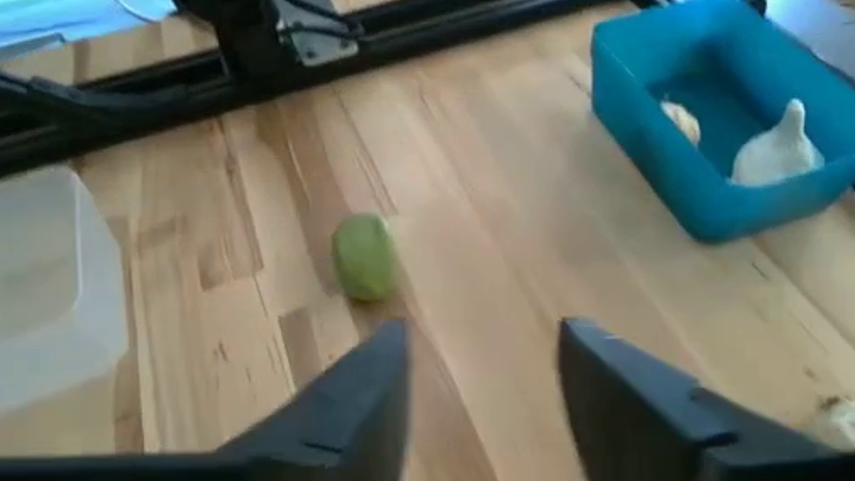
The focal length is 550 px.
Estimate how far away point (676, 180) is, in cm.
36.5
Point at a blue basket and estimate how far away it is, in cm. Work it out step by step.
Position in the image: (739, 127)
Edges: (659, 8), (818, 211)
Span in the image = sqrt((818 - 659)^2 + (211 - 8)^2) = 258 px
Actual span ≈ 19.1 cm
Distance = focal length * actual span / span in the image = 550 * 19.1 / 258 = 40.7 cm
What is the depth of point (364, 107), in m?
0.472
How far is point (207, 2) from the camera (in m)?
0.411
